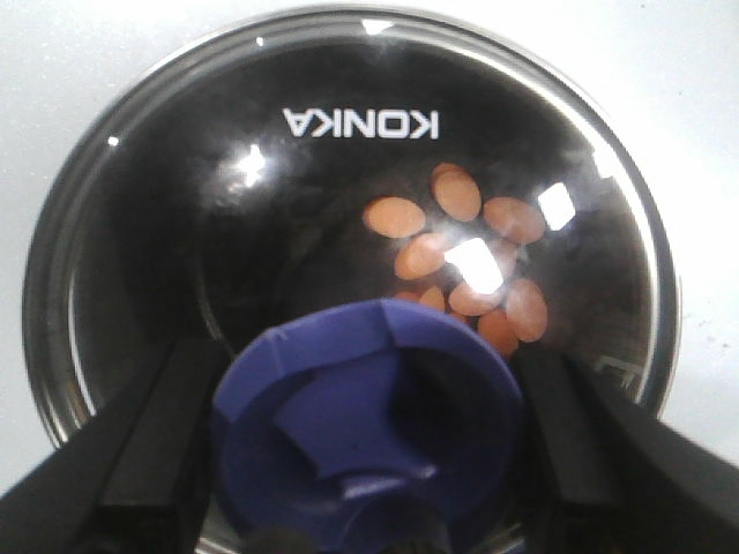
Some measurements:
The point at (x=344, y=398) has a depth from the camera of 9.1 centimeters.
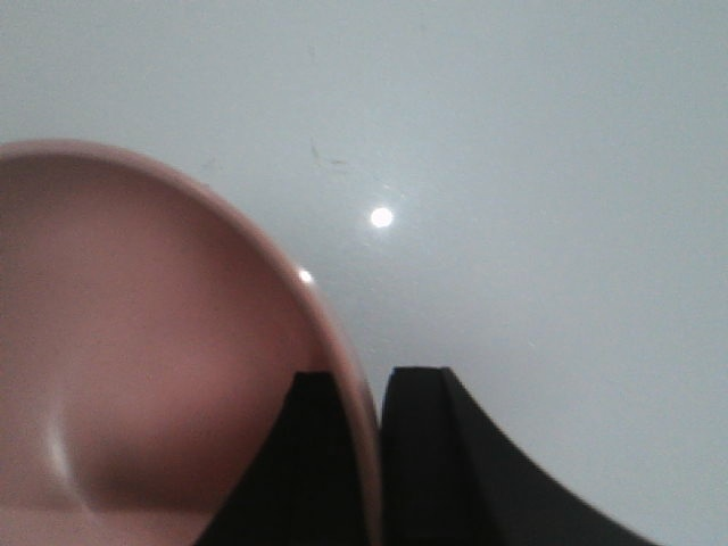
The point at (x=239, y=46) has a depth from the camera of 45.0 centimeters.
